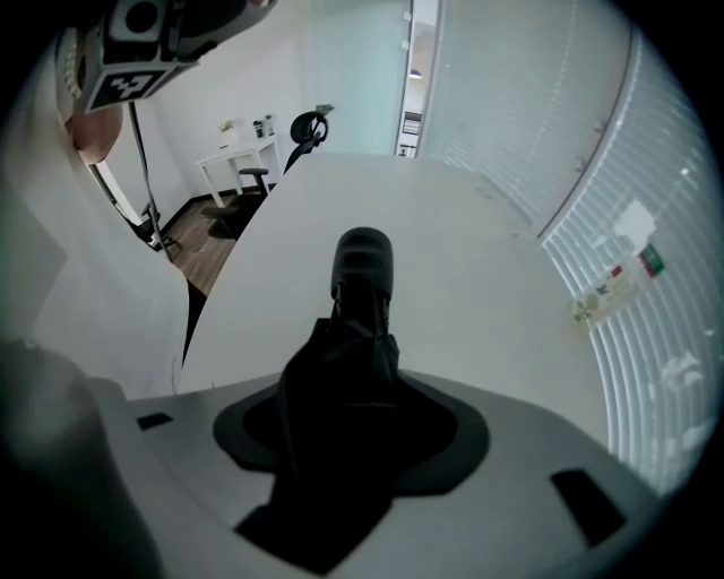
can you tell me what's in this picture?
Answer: a fisheye view of an office with a long white table, a black gripper in front, a smaller white desk with a dark chair in the back, and glass panels with blinds on the right.
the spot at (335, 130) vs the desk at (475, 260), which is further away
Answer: The more distant is the spot at (335, 130).
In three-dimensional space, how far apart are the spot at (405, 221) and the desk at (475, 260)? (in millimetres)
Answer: I get 129 mm.
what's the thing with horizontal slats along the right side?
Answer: window blinds
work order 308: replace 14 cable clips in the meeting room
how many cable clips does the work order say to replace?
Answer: 14 cable clips
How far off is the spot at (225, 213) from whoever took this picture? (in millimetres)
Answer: It's 669 mm away.
